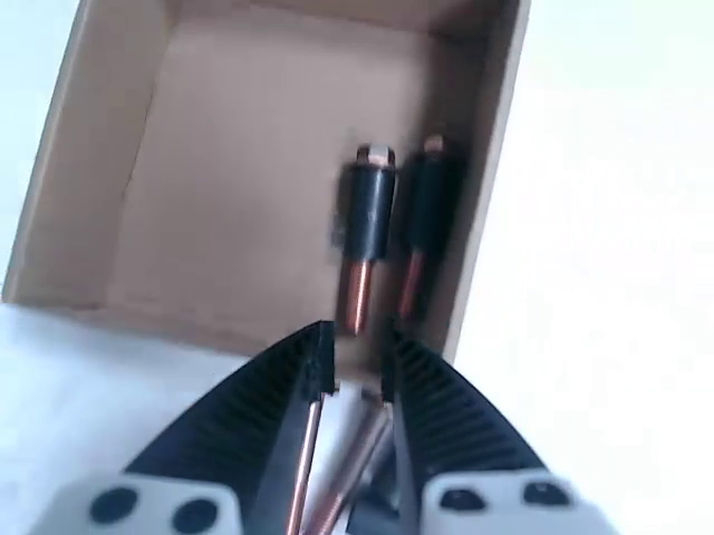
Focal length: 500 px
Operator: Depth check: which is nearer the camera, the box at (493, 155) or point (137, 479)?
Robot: point (137, 479)
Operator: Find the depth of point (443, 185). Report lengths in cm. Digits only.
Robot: 19.7
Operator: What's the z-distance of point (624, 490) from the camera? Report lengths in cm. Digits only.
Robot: 20.4
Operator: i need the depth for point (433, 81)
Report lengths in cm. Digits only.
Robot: 21.7
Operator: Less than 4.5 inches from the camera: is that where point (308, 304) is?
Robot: No.
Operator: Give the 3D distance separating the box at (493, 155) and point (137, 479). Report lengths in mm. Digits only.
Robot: 133
